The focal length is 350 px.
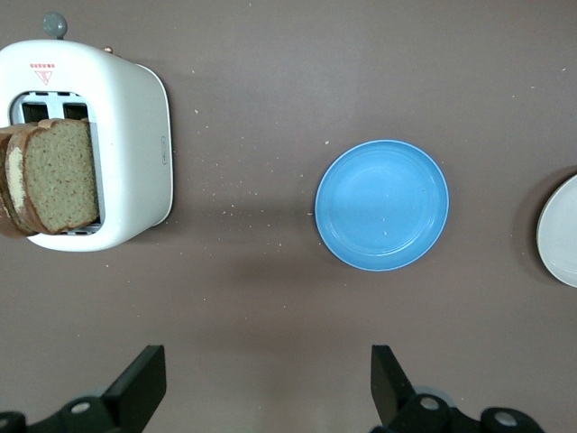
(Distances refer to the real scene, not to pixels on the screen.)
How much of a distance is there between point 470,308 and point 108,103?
0.60 metres

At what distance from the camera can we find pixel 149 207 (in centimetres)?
44.4

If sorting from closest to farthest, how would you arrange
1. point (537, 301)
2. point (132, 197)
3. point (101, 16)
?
point (132, 197), point (101, 16), point (537, 301)

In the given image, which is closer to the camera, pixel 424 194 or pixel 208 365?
pixel 424 194

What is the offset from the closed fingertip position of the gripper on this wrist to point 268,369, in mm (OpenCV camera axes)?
(-31, 199, 445)

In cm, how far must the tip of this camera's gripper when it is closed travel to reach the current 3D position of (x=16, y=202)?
28.1

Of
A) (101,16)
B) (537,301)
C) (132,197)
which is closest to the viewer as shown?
(132,197)

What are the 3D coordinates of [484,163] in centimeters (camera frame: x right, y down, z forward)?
(29.2, -8.6, 52.5)

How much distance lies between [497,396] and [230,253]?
539mm

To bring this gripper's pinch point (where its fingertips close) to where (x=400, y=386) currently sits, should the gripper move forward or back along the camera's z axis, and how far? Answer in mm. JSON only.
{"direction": "back", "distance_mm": 49}

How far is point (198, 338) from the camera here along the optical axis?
1.956 feet

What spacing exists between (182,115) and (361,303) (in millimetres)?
407

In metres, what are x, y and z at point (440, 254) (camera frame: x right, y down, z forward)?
(0.239, 0.055, 0.559)

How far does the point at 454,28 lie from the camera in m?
0.48

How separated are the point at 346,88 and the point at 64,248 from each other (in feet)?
1.37

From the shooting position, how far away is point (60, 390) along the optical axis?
0.62 m

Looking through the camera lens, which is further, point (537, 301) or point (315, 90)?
point (537, 301)

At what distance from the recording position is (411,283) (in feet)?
1.87

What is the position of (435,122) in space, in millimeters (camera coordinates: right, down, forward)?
(211, -144, 511)

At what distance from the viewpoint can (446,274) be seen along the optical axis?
56.7 cm

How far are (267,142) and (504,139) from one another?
0.35 meters

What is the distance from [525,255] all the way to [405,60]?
1.188ft

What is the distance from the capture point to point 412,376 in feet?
2.01

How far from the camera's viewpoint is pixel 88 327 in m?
0.59

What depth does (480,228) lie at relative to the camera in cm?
54.9

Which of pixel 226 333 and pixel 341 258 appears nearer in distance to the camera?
pixel 341 258

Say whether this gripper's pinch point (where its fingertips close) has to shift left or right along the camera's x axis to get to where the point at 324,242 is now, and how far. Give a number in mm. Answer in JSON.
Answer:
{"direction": "right", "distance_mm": 62}
